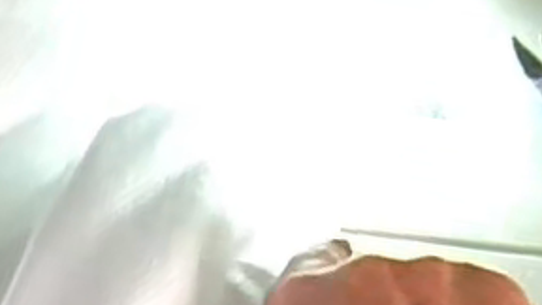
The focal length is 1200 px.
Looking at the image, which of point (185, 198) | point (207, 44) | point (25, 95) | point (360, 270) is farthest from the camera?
point (207, 44)

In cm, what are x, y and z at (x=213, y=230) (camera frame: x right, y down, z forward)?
(-1.8, 2.4, 36.8)

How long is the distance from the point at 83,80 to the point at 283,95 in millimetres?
80

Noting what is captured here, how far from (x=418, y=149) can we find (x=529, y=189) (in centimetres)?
4.4

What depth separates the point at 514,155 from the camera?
1.530ft

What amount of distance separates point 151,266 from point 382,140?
148mm

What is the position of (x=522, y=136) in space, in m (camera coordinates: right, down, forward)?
(0.098, -0.006, 0.474)

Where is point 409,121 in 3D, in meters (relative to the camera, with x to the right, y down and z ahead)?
(0.054, -0.012, 0.473)

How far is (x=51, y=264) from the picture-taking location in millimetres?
338

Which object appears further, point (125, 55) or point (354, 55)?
point (354, 55)

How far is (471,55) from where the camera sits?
19.89 inches

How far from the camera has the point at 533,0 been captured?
0.538m

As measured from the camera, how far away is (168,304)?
0.336 metres

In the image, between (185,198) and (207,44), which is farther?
(207,44)

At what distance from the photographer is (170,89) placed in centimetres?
44.5

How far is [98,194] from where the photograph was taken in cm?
36.6

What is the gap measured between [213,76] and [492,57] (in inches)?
4.91

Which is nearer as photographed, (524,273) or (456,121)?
(524,273)

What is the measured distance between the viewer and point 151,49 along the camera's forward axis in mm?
451

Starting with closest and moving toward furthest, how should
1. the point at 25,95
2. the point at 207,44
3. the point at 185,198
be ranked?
the point at 185,198 < the point at 25,95 < the point at 207,44

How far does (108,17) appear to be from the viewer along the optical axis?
1.474 ft

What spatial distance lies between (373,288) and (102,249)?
7.9cm

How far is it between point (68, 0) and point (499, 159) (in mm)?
175
